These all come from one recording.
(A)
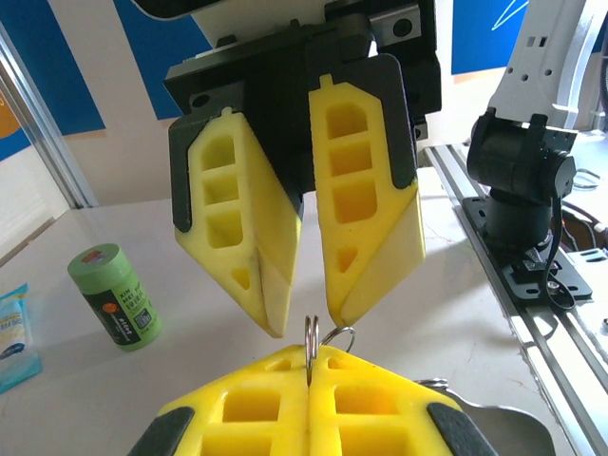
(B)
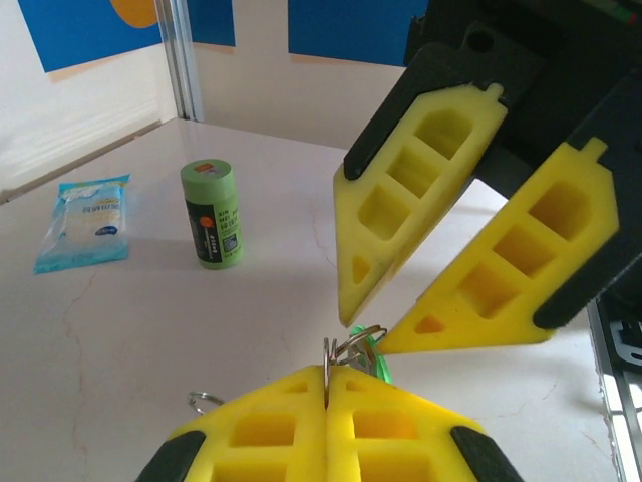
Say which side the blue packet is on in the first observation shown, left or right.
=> Left
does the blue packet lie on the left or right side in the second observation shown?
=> Left
